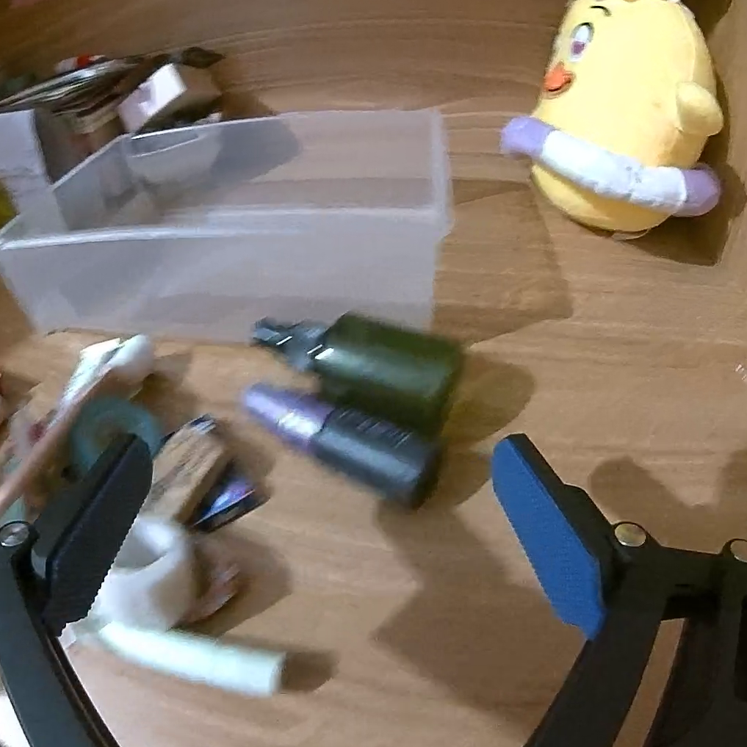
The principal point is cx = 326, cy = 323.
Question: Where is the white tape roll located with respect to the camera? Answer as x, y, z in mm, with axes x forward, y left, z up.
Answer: [125, 51, -77]

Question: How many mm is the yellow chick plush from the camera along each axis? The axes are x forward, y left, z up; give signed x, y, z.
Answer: [192, -175, 118]

